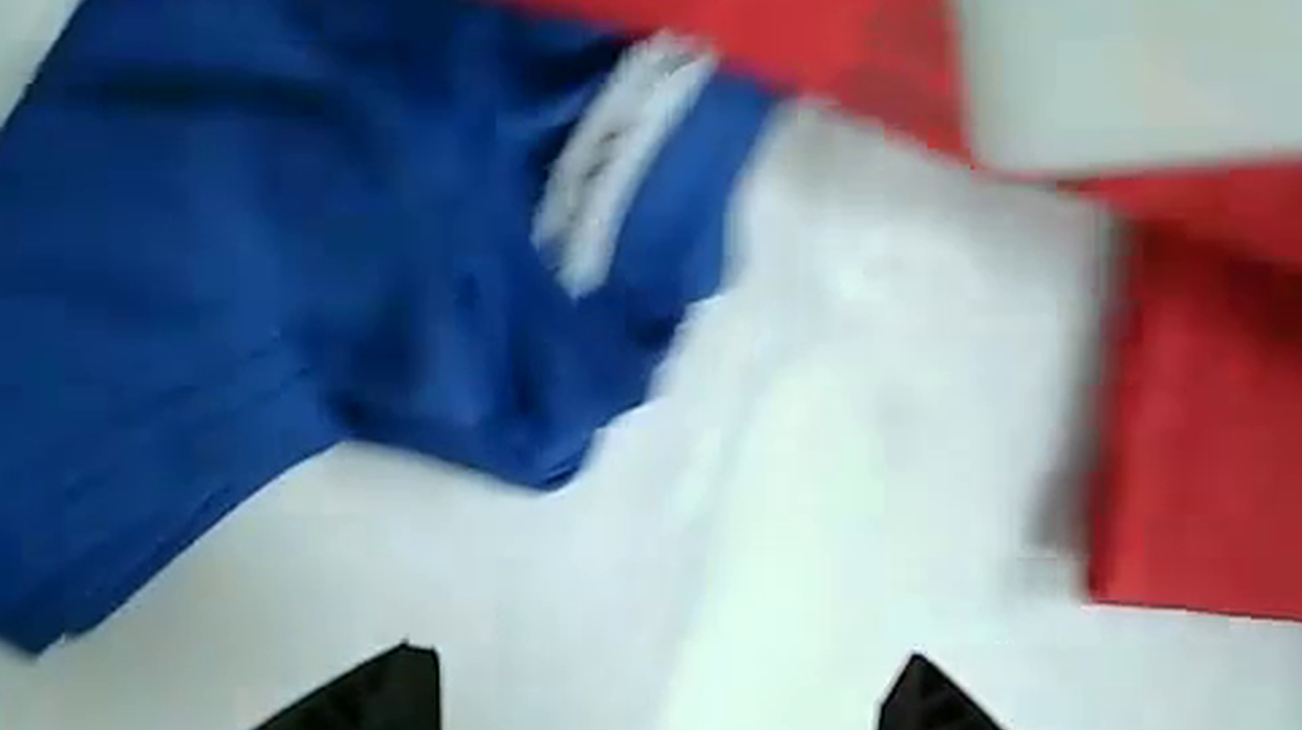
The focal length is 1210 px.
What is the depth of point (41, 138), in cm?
17.8
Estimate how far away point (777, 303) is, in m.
0.205
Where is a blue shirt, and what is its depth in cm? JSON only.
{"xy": [200, 300], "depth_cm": 18.4}
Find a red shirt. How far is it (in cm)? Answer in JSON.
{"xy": [1225, 408], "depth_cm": 20.0}
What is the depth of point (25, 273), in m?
0.187
